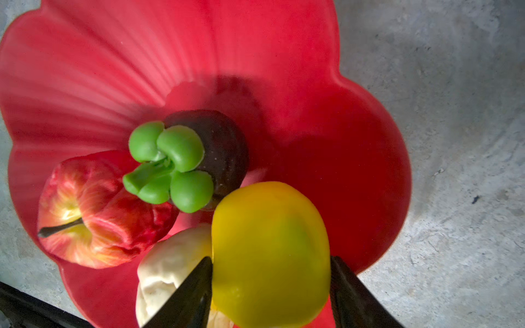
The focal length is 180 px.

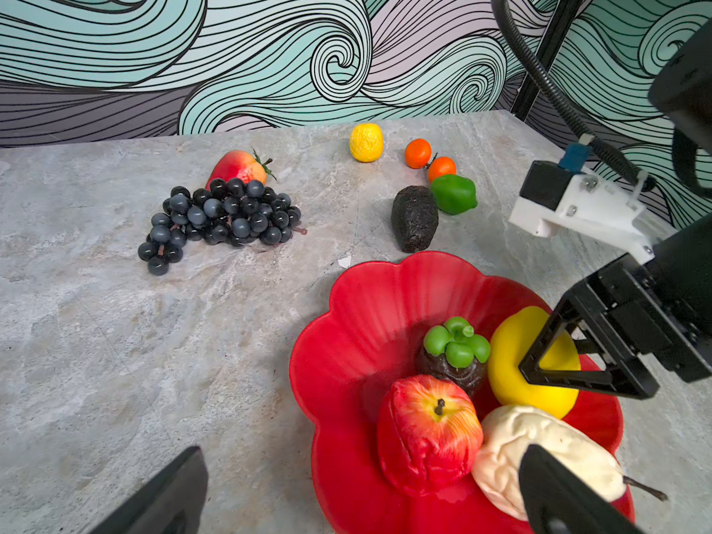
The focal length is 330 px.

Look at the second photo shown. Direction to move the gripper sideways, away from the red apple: left.
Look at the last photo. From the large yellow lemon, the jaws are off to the left as seen in the photo.
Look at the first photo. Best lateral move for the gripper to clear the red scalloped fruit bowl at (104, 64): right.
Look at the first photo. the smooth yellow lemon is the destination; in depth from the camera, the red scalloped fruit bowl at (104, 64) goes closer
